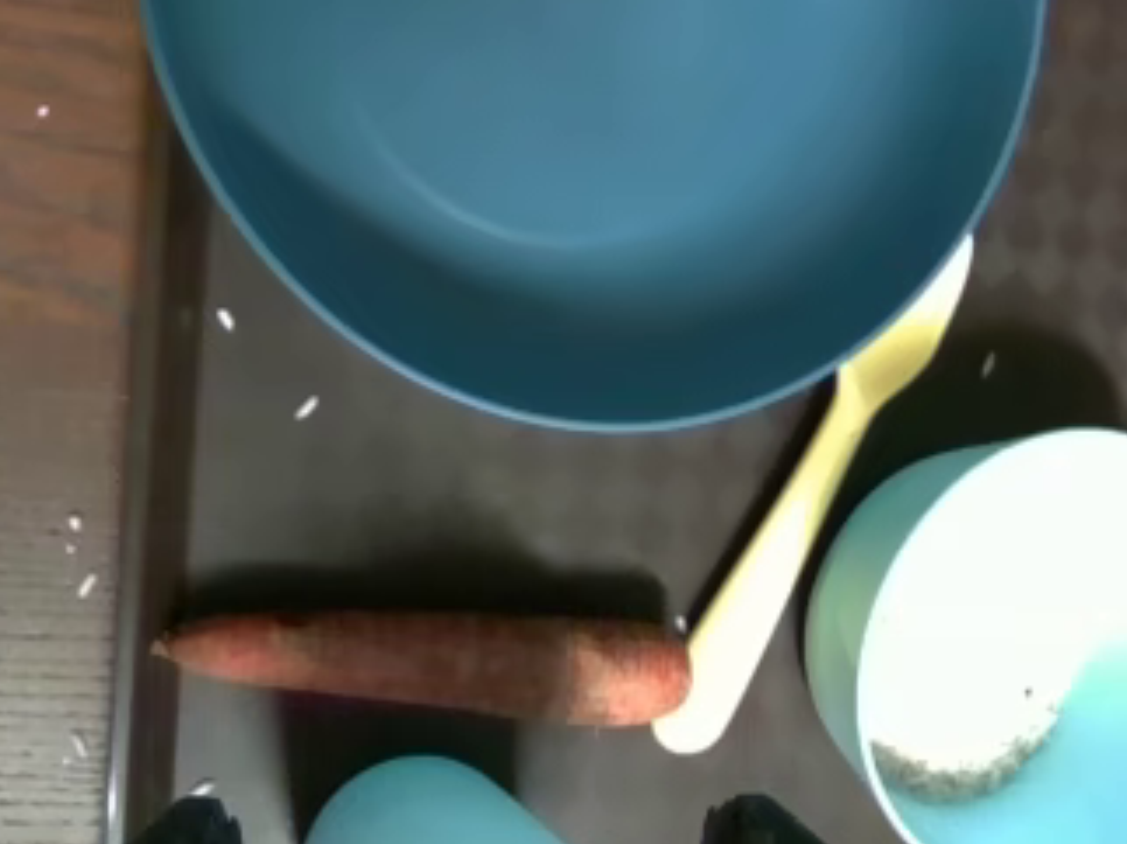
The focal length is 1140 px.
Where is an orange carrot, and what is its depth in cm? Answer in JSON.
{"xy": [582, 674], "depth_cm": 27.5}
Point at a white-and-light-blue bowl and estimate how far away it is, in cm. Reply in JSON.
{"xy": [1051, 537], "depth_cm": 32.0}
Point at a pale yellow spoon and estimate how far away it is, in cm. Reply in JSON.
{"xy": [747, 607], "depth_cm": 30.3}
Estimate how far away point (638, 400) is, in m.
0.251
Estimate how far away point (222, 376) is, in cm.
27.0
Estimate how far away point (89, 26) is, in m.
0.256
